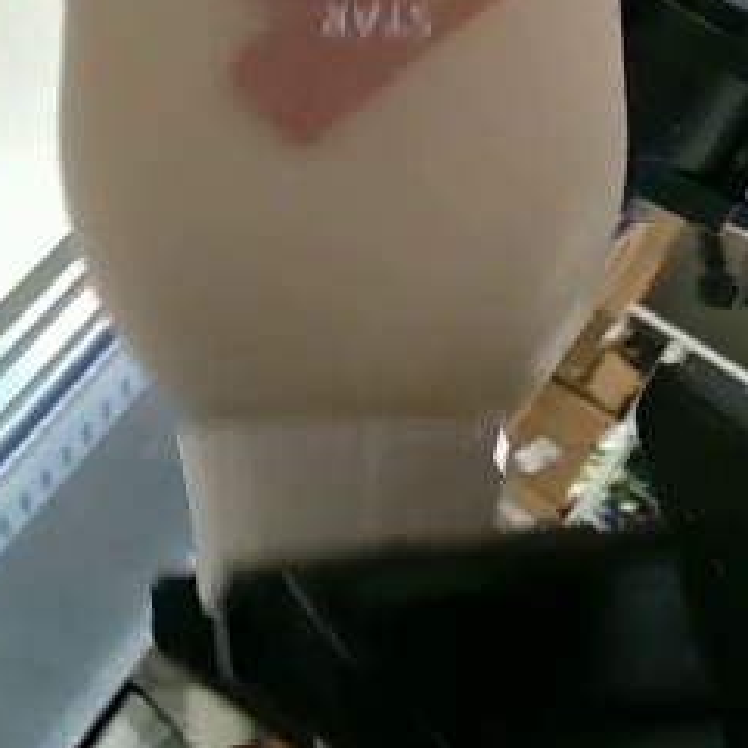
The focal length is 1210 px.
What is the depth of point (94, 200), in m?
0.153
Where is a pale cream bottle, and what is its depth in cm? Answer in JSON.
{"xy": [346, 94], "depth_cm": 14.6}
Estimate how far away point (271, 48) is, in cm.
14.6
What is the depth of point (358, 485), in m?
0.149
